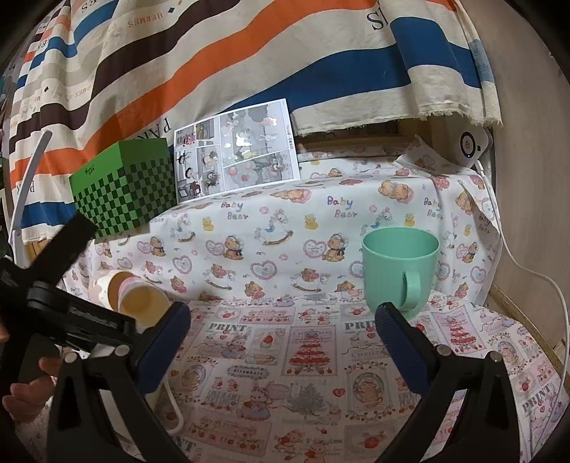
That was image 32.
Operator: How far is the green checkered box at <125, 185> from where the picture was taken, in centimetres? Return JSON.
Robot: {"result_cm": 24.3}
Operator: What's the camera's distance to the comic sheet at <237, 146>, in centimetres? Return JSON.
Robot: {"result_cm": 34.6}
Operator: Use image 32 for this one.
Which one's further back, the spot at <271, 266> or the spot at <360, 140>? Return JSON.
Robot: {"result": "spot at <360, 140>"}
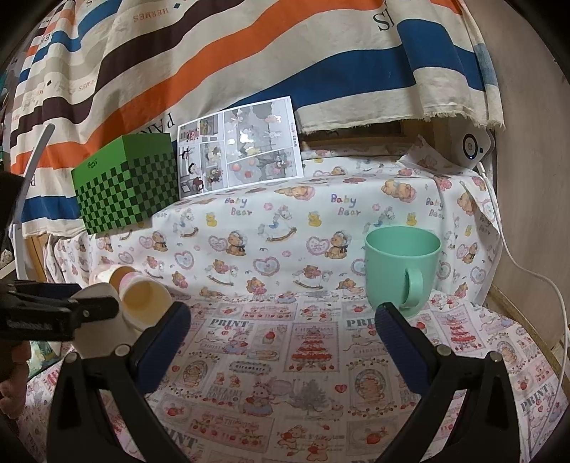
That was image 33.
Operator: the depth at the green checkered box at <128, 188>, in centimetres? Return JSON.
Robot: {"result_cm": 24.8}
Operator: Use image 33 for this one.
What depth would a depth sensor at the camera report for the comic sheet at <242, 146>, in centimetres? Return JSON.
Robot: {"result_cm": 34.5}
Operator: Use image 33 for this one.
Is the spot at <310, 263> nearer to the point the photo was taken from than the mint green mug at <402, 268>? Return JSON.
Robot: {"result": false}
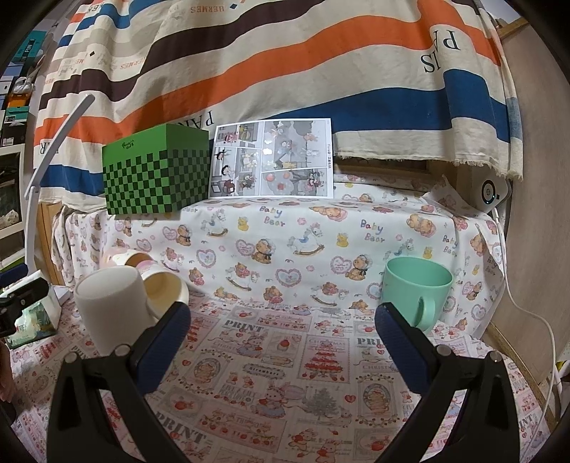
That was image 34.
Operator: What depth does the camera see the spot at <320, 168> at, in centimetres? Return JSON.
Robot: {"result_cm": 36.3}
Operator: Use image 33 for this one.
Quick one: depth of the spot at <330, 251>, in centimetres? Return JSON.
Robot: {"result_cm": 27.3}
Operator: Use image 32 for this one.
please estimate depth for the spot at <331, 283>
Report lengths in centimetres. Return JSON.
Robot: {"result_cm": 29.2}
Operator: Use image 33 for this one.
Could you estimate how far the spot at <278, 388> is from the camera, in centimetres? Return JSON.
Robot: {"result_cm": 16.6}
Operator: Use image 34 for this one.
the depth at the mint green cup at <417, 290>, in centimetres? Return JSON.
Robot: {"result_cm": 19.3}
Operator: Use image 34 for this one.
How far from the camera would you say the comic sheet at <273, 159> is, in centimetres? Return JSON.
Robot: {"result_cm": 37.0}
